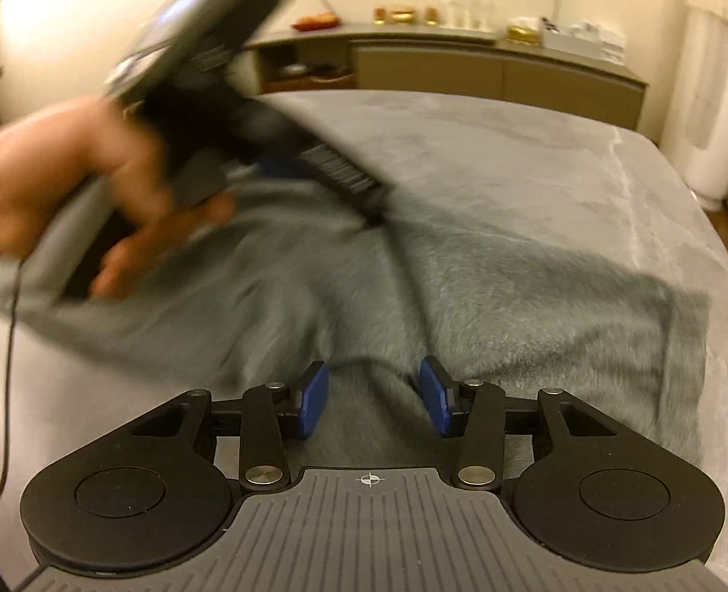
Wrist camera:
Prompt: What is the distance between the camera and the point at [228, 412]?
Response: Roughly 85 millimeters.

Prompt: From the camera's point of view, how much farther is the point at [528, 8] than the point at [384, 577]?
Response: I'd say 1000 millimeters.

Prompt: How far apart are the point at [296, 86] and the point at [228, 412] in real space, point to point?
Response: Roughly 1716 millimeters.

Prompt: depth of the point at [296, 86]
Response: Its depth is about 1449 millimeters.

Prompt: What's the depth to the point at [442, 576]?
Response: Roughly 39 millimeters.

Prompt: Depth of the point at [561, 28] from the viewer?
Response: I'd estimate 1050 millimeters.

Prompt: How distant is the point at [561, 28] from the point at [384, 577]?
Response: 1778 millimeters

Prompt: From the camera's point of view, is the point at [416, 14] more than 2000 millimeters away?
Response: No

